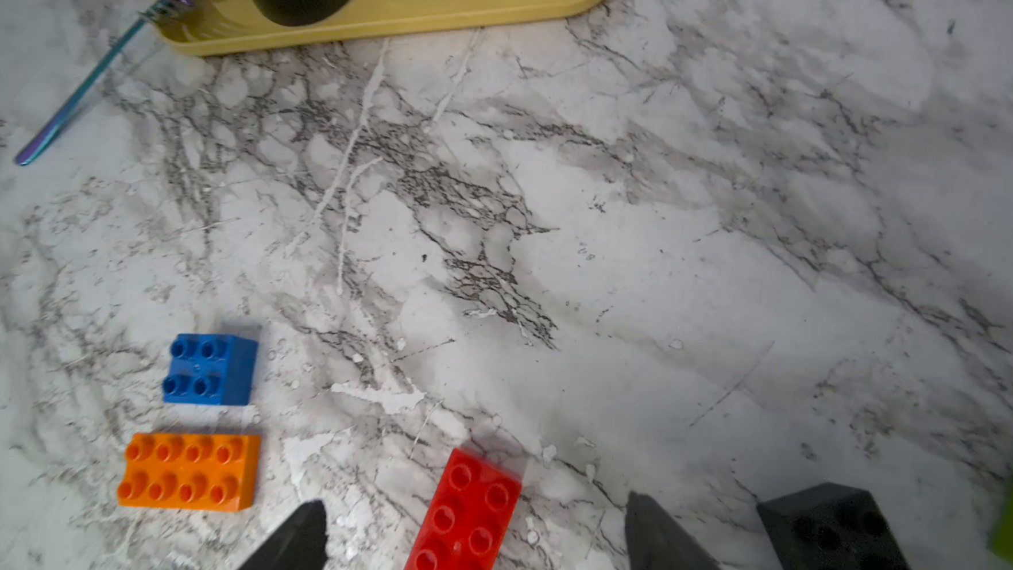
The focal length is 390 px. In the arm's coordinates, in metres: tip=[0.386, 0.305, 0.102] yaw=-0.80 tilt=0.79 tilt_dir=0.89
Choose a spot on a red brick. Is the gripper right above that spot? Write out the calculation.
Red brick: pixel (453, 551)
Spot straight below the gripper: (493, 495)
Error right in the image ~ -0.017 m
Error up in the image ~ -0.020 m
Image right, in the arm's axes = (cos(yaw), sin(yaw)) = (cos(-0.80), sin(-0.80)) = (0.697, -0.717)
Image up, in the arm's axes = (-sin(yaw), cos(yaw)) = (0.717, 0.697)
Move = error right * image right + error up * image up = -0.017 * (0.697, -0.717) + (-0.020) * (0.717, 0.697) = (-0.026, -0.002) m
New position = tip + move = (0.386, 0.305) + (-0.026, -0.002) = (0.360, 0.303) m
Length of the move = sqrt((-0.026)**2 + (-0.002)**2) = 0.026 m
Lined up (within 0.02 m)? 0.026 >= 0.02, so no
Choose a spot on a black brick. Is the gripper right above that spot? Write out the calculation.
Black brick: pixel (835, 548)
Spot straight below the gripper: (493, 495)
Error right in the image ~ 0.122 m
Error up in the image ~ -0.014 m
Image right, in the arm's axes = (cos(yaw), sin(yaw)) = (cos(-0.80), sin(-0.80)) = (0.697, -0.717)
Image up, in the arm's axes = (-sin(yaw), cos(yaw)) = (0.717, 0.697)
Move = error right * image right + error up * image up = 0.122 * (0.697, -0.717) + (-0.014) * (0.717, 0.697) = (0.075, -0.097) m
New position = tip + move = (0.386, 0.305) + (0.075, -0.097) = (0.461, 0.208) m
Length of the move = sqrt(0.075**2 + (-0.097)**2) = 0.123 m
Lined up (within 0.02 m)? 0.123 >= 0.02, so no
